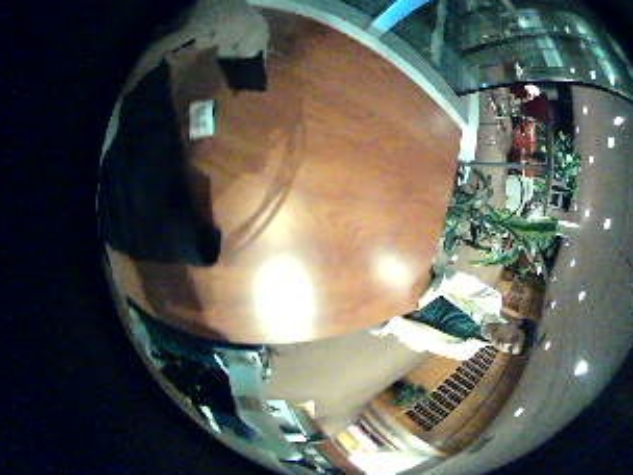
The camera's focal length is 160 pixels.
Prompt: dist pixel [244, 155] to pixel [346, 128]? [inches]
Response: 6.1 inches

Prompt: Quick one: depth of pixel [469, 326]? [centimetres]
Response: 50.6 centimetres

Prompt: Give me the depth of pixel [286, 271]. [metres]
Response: 0.271 metres

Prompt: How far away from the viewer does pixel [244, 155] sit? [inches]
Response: 7.7 inches

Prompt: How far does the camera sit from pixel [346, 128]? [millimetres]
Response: 203 millimetres

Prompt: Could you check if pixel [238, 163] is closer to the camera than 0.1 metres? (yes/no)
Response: No

